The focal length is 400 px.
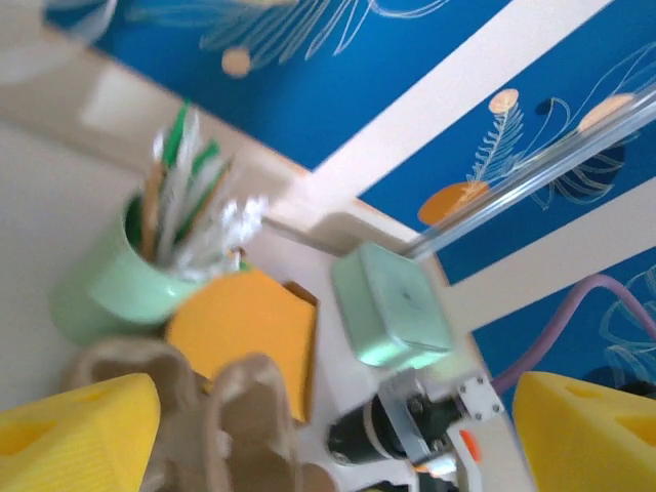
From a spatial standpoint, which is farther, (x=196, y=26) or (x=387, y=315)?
(x=387, y=315)

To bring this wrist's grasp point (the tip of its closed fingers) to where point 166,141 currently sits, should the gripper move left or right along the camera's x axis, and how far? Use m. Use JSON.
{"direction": "left", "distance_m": 0.138}

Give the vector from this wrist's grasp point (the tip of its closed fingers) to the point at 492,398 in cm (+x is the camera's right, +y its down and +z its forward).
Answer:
(7.4, 3.5, 9.1)

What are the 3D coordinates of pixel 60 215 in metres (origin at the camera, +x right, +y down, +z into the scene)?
(-0.311, -0.035, 0.464)

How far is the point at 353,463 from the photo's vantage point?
551mm

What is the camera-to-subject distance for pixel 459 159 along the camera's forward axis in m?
0.778

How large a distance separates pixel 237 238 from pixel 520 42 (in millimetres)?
525

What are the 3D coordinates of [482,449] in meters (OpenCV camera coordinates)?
(0.302, 0.401, 0.785)

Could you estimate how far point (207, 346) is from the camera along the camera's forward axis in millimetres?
470

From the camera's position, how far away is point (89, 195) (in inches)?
20.01

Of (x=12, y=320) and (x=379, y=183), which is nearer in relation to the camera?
(x=12, y=320)

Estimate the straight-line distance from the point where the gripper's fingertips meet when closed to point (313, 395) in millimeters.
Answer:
463

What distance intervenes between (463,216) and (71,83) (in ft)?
2.541

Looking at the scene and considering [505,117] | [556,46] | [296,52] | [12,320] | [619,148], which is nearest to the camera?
[12,320]

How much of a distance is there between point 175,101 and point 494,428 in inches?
31.58

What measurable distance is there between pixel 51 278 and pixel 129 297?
0.437ft

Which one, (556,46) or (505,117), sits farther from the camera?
(505,117)

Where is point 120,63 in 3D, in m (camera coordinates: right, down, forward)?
(-0.249, -0.218, 0.477)

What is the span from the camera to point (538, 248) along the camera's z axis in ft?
2.708

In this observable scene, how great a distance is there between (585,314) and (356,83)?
588 millimetres

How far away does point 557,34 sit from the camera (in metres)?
0.590

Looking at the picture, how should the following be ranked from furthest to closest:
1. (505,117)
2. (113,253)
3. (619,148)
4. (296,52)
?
(619,148), (505,117), (296,52), (113,253)

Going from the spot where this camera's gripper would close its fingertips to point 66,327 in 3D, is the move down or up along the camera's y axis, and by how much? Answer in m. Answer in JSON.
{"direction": "down", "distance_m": 0.046}

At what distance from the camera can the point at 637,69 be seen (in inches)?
27.18

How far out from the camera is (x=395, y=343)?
2.319 ft

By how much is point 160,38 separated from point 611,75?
2.360 feet

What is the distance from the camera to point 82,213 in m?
0.487
